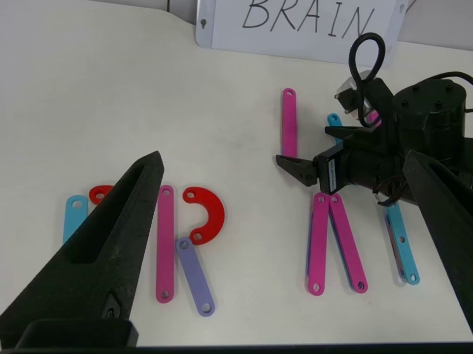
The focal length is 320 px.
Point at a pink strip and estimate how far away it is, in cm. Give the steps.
Pixel: (165, 262)
Opposite edges: (164, 303), (166, 185)
Apparent span = √((166 - 164)² + (303 - 185)²) = 118 px
Physical span ≈ 12.8 cm
Depth = focal length × physical span / apparent span = 320 × 12.8 / 118 = 34.7 cm
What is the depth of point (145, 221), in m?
0.098
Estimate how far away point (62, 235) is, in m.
0.323
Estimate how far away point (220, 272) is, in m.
0.355
